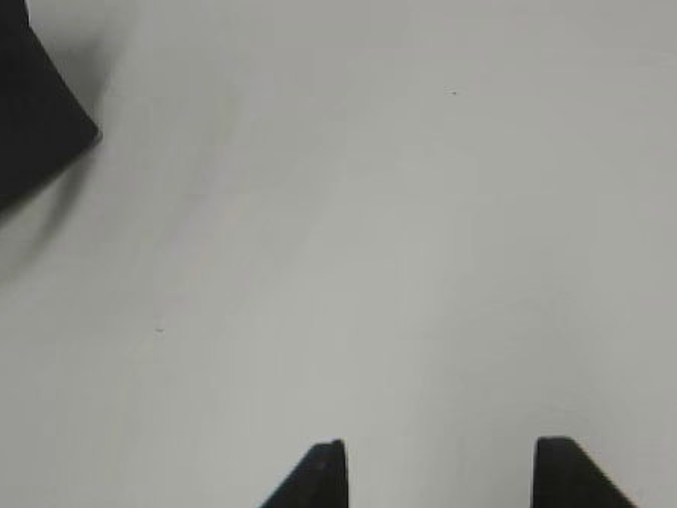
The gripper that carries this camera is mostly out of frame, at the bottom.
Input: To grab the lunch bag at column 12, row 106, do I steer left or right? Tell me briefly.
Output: For the lunch bag at column 12, row 106, it's left.
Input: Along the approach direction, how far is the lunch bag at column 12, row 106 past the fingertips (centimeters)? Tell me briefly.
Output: 32.8cm in the pointing direction.
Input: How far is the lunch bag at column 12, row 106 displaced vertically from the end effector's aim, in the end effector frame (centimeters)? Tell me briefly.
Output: 1.8cm up.
